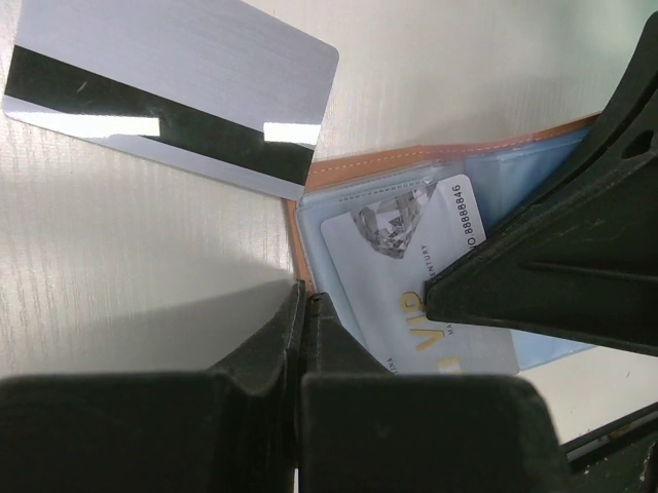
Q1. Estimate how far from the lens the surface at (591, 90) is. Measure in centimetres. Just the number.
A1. 20.9

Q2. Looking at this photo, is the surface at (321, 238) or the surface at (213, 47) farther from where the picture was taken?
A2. surface at (321, 238)

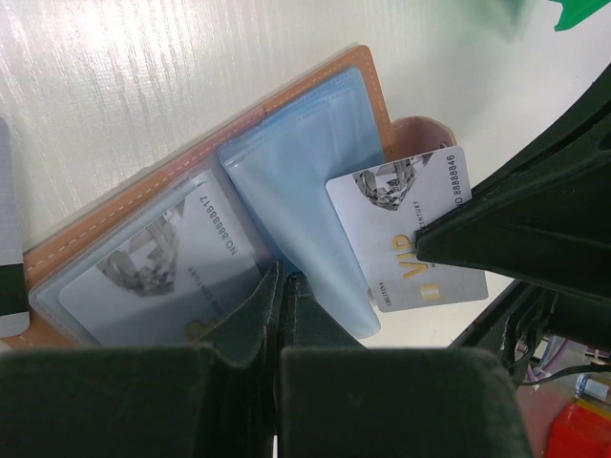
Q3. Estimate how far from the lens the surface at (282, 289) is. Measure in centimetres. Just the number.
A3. 11.9

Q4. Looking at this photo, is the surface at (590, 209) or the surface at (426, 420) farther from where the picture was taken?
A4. surface at (590, 209)

